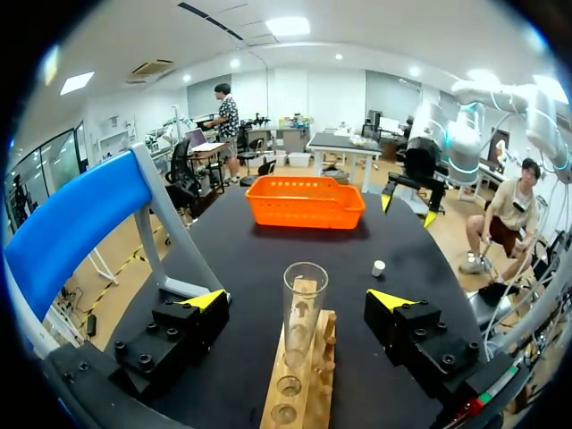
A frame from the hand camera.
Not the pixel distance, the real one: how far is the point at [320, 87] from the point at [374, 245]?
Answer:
5.04 metres
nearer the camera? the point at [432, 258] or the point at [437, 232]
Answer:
the point at [432, 258]
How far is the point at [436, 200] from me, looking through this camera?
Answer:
0.30 metres
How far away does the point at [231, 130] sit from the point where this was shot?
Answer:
2.22 metres
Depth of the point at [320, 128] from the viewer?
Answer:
4.52 metres
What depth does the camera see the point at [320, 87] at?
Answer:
3.95 metres
